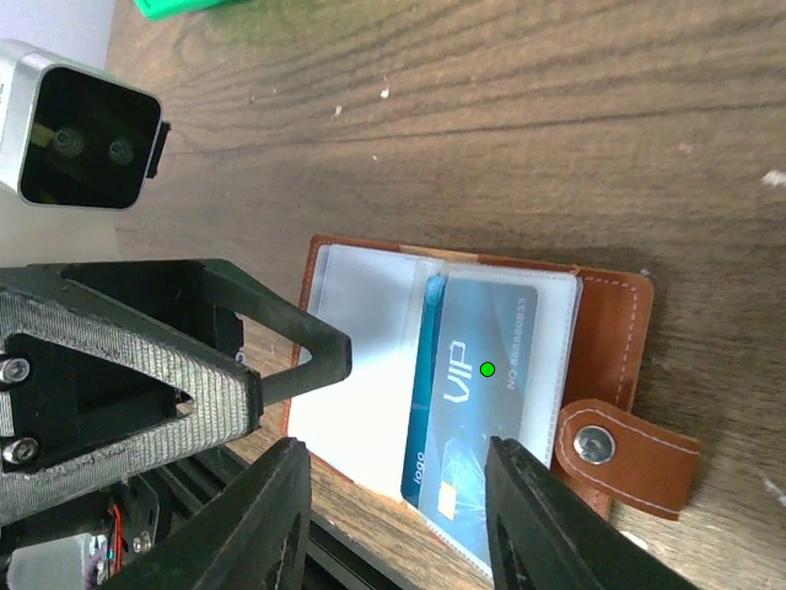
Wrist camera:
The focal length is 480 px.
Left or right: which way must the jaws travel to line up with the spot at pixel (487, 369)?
right

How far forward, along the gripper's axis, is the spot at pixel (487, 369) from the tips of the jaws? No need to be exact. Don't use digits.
fifty-six millimetres

